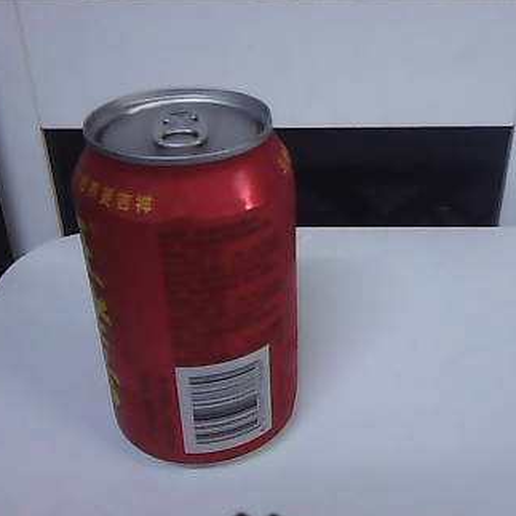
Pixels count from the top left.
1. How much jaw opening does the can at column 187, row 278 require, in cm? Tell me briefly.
The can at column 187, row 278 has a width of 6.3 centimeters.
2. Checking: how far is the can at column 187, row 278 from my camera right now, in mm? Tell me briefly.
Looking through the camera, the can at column 187, row 278 is about 204 millimeters away.
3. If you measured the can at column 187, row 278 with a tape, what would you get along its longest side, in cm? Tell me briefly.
Lengthwise, the can at column 187, row 278 comes in at around 12.3 centimeters.
